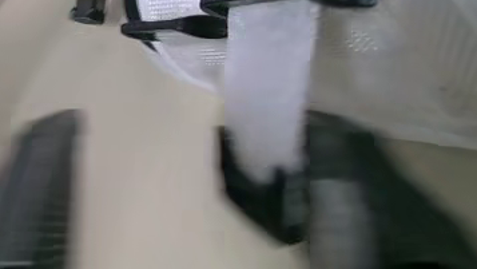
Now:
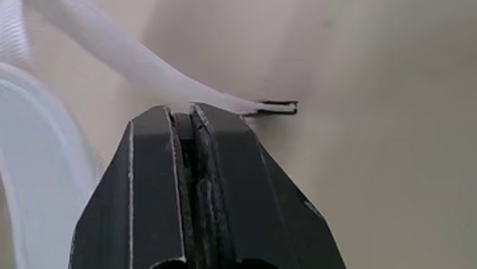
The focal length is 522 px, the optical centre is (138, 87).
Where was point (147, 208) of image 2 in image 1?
on the gripper
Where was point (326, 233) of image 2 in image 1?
on the gripper
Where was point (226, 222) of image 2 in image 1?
on the gripper
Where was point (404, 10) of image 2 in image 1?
out of view
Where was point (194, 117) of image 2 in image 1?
on the gripper
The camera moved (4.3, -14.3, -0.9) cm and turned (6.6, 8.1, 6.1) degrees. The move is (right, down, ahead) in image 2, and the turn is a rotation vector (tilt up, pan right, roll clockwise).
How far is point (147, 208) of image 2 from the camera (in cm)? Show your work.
In image 1: it moves with the camera, so can't triangulate
Depth ~ 6.6 cm
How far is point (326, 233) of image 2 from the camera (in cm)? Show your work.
In image 1: it moves with the camera, so can't triangulate
Depth ~ 6.6 cm
